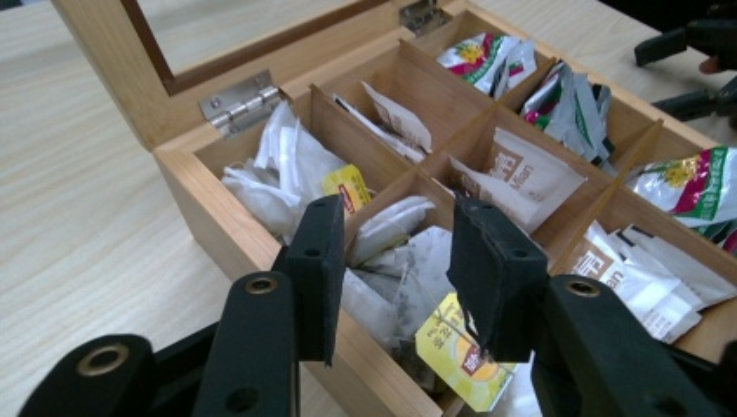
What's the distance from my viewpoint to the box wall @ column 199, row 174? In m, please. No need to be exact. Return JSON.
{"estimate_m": 0.15}

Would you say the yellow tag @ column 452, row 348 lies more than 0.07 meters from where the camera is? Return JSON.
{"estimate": true}

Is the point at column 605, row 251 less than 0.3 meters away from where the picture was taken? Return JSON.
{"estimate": true}

